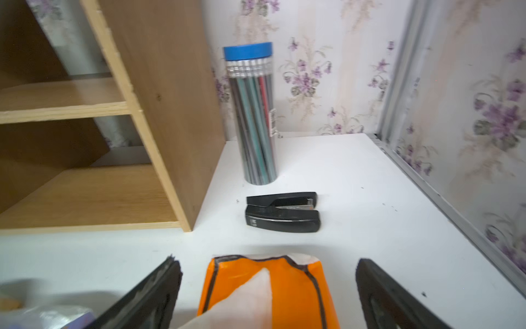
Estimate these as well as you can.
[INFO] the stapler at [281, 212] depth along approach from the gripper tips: 13 centimeters.
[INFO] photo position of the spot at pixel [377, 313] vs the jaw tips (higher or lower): Lower.
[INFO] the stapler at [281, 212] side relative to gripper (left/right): Right.
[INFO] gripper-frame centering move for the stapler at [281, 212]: 2 centimeters right; 8 centimeters down.
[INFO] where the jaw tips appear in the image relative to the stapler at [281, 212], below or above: Below.
